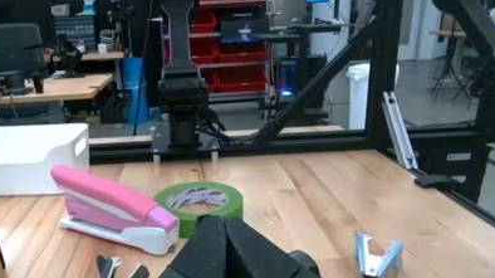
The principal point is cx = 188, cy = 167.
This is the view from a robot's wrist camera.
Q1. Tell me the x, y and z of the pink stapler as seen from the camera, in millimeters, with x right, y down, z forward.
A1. (-86, 53, 474)

